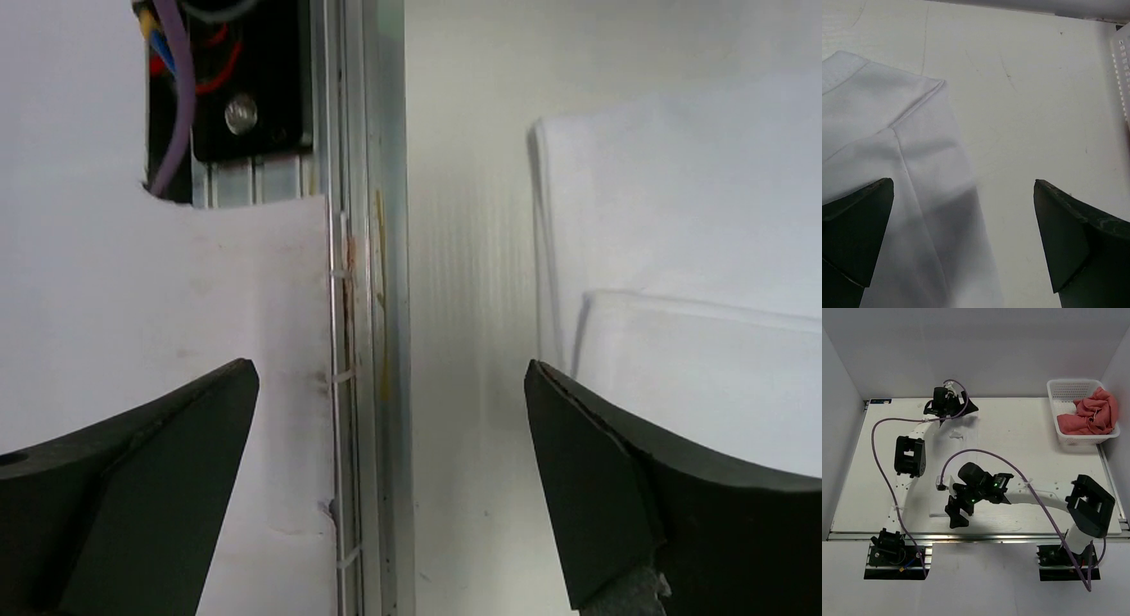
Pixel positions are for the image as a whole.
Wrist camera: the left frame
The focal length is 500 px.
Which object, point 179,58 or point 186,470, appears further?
point 179,58

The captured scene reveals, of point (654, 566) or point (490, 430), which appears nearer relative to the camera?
point (654, 566)

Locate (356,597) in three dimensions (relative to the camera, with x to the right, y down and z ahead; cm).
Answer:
(-2.8, 14.5, 25.6)

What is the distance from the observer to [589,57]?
0.216m

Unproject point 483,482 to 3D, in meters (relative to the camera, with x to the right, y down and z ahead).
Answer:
(0.034, 0.078, 0.234)

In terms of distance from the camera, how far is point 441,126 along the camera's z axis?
0.237 metres

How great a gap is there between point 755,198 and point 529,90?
0.338 feet

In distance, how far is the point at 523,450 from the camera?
22.8 cm

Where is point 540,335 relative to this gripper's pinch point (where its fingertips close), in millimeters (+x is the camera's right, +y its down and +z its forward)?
(64, -8, 75)

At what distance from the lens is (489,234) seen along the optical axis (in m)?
0.231

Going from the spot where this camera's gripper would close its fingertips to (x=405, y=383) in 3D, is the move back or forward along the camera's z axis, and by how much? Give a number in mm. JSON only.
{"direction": "forward", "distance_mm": 100}

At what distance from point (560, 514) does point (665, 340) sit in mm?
121

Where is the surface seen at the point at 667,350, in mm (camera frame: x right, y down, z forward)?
(106, 14, 208)

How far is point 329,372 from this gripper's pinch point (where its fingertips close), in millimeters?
110

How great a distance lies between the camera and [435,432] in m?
0.241

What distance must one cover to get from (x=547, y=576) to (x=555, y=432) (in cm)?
14.0

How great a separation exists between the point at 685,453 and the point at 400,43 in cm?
23.0

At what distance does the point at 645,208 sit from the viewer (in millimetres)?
210

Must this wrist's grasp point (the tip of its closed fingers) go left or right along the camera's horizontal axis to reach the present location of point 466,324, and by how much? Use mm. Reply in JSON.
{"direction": "right", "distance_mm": 32}

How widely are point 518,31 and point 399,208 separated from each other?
0.095 m

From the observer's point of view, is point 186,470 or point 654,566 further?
point 186,470

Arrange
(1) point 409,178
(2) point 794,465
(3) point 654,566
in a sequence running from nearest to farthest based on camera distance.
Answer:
(3) point 654,566, (2) point 794,465, (1) point 409,178

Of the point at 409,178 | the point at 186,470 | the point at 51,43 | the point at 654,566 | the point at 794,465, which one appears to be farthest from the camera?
the point at 51,43

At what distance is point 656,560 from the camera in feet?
0.236

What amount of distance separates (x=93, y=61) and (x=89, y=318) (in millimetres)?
159

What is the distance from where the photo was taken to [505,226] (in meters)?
0.229

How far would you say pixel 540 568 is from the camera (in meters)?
0.226
